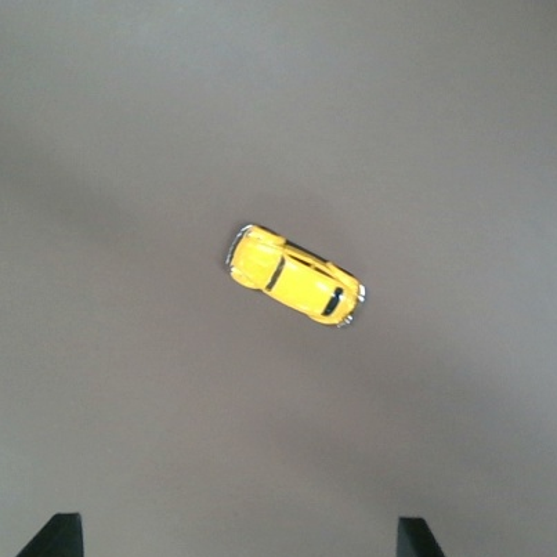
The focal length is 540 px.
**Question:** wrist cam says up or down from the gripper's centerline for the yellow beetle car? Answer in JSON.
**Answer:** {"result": "up"}

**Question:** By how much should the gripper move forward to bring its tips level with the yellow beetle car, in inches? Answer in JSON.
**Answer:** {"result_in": 10.0}

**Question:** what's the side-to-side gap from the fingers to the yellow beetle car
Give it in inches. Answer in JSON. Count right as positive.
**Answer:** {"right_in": 0.1}

